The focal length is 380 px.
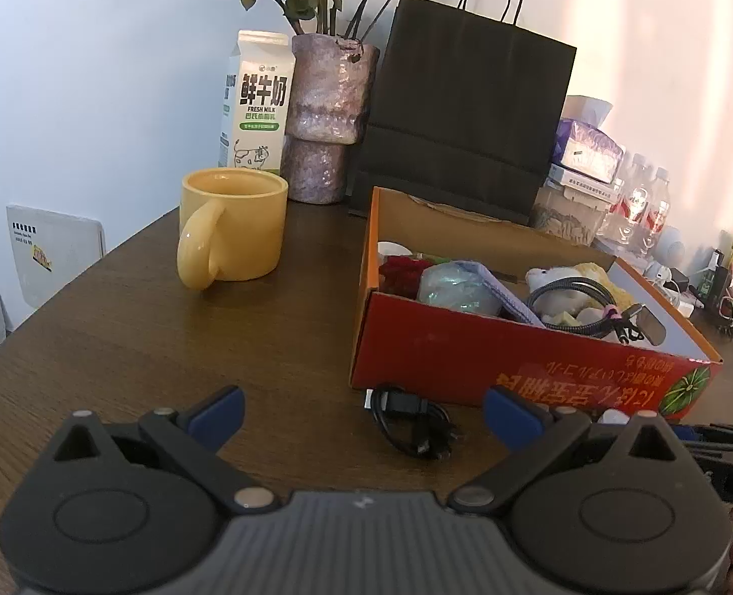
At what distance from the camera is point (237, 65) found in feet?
1.225

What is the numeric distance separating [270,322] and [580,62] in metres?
0.639

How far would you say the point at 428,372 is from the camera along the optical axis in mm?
218

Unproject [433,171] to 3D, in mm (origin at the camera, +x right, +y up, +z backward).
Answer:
(93, 173, -490)

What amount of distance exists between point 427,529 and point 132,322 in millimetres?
258

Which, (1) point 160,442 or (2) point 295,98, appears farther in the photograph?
(2) point 295,98

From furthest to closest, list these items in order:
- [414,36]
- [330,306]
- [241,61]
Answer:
1. [414,36]
2. [241,61]
3. [330,306]

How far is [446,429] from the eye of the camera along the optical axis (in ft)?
0.658

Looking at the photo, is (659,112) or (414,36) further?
(659,112)

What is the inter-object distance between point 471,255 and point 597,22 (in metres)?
0.514

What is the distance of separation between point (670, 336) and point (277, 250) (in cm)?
40.7

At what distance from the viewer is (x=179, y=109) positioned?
0.564 meters

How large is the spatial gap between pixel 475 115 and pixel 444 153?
69mm

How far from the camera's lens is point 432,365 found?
215 millimetres

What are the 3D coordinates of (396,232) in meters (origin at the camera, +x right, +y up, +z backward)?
(0.033, 0.072, -0.412)

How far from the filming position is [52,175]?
631mm

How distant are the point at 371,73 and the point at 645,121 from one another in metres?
0.519

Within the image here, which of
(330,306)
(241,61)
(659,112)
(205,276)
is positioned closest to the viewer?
(205,276)

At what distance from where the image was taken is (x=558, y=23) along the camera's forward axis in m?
0.442

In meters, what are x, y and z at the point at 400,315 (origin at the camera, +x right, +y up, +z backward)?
(0.018, -0.010, -0.198)

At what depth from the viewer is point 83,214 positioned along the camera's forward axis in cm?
67.7

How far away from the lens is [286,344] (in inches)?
10.09

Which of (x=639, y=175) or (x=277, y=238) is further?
(x=639, y=175)
